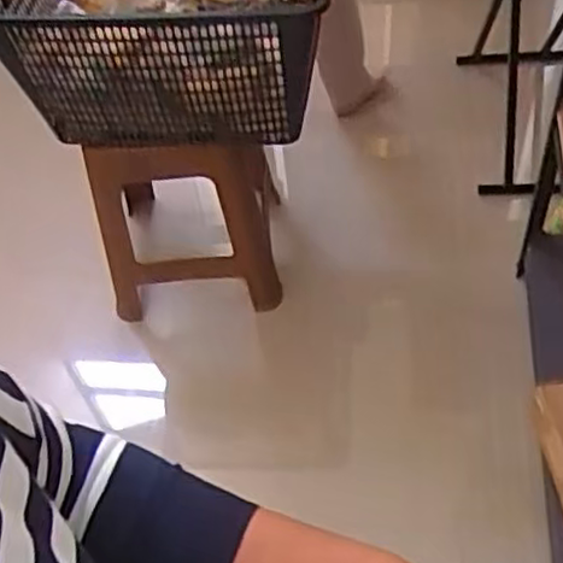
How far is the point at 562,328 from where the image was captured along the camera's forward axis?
66.46 inches

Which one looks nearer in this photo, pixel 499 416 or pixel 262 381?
pixel 262 381

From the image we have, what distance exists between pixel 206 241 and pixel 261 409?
1.461 ft

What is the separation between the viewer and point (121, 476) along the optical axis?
0.478m

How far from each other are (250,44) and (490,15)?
3.594 feet

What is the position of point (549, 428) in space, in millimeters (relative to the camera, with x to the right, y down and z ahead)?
(437, 239, 1327)

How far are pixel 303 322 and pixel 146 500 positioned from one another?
54.74 inches

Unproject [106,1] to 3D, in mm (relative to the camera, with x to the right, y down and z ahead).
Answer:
(-296, -474, 1351)

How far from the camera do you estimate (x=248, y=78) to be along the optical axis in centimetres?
123.3

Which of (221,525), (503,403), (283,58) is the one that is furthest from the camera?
(503,403)

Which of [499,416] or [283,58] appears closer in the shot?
[283,58]

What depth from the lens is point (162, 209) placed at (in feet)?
6.554

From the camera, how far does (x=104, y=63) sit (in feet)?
3.967

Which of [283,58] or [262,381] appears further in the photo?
[262,381]

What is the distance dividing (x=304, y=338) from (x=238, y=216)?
0.447 metres

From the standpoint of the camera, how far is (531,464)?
204.3cm

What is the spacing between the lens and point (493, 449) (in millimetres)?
2101

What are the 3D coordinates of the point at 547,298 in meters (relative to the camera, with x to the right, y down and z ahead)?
(0.559, 0.035, 1.694)

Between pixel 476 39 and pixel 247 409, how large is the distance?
1129 millimetres

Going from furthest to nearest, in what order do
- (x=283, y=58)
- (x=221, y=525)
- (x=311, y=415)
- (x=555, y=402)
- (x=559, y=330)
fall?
(x=311, y=415) → (x=559, y=330) → (x=555, y=402) → (x=283, y=58) → (x=221, y=525)

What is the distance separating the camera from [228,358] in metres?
1.856

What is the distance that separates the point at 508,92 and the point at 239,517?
200.8 centimetres

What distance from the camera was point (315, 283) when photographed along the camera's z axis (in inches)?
72.23
